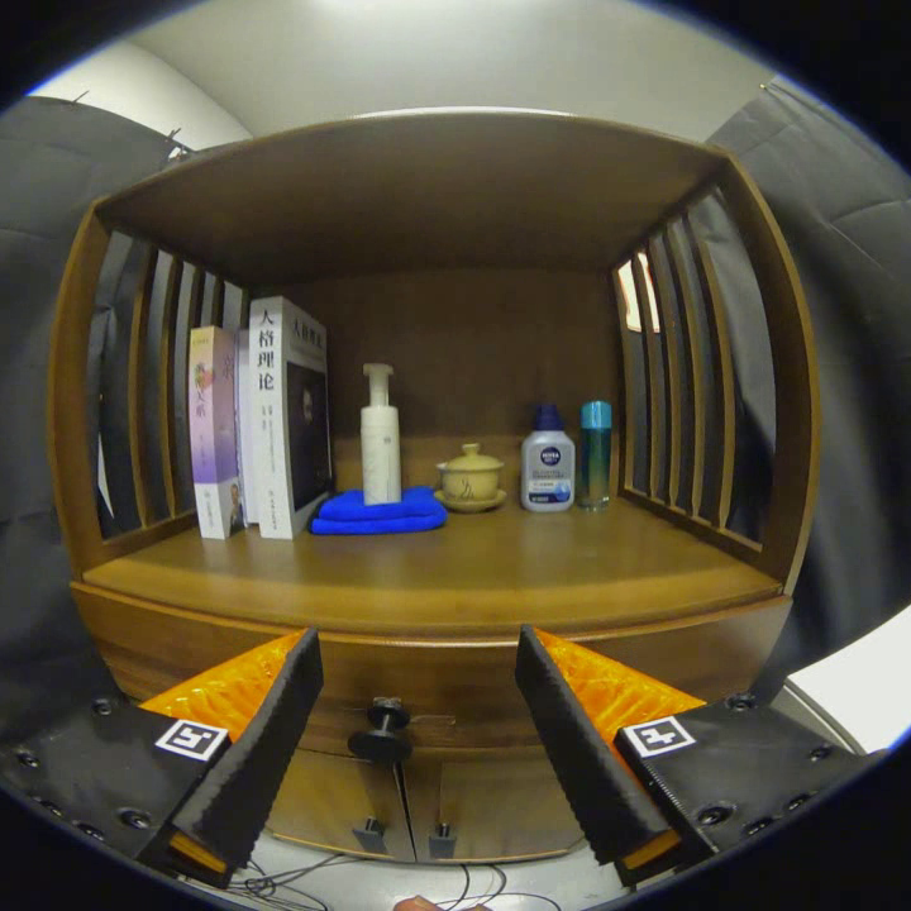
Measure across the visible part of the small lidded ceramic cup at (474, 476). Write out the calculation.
Physical size ≈ 7.0 cm
Edges: (439, 479), (501, 475)
Size in the image = √((501 - 439)² + (479 - 475)²) = 62 px
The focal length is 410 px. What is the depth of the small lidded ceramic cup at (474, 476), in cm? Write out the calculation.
Distance from the camera = focal length × physical size / size in the image = 410 × 7.0 / 62 = 46.3 cm
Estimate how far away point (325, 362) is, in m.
0.505
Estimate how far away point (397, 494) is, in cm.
46.2
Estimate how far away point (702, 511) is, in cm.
32.9
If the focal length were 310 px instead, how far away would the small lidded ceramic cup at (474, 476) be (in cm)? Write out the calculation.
Distance from the camera = focal length × physical size / size in the image = 310 × 7.0 / 62 = 35.0 cm
